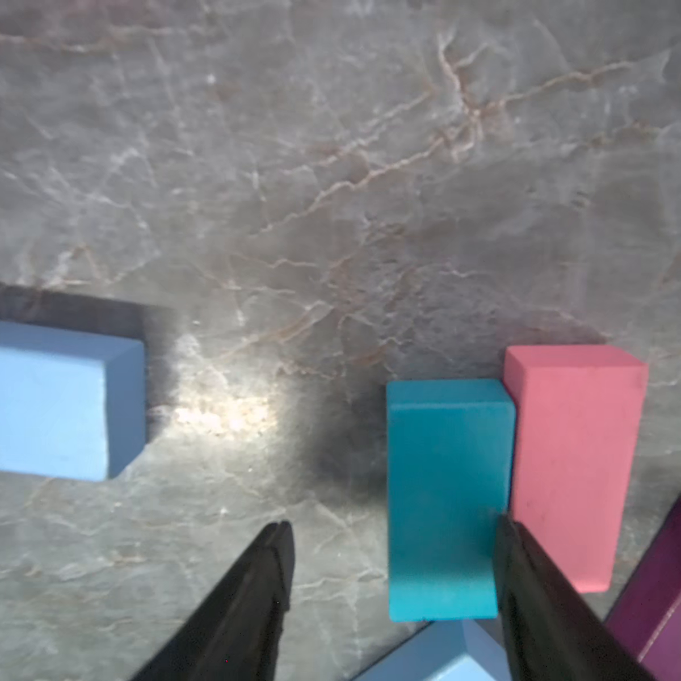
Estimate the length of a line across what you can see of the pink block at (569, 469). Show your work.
True size ≈ 2.8 cm
Endpoints: (513, 469), (630, 469)
Size in pixels = 630 - 513 = 117 px
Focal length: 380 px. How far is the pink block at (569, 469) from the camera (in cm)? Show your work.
Distance = focal length · true size / size in pixels = 380 · 2.8 / 117 = 9.1 cm
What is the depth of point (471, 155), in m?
0.09
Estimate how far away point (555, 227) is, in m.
0.09
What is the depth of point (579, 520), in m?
0.10
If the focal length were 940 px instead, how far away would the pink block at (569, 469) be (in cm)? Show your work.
Distance = focal length · true size / size in pixels = 940 · 2.8 / 117 = 22.5 cm
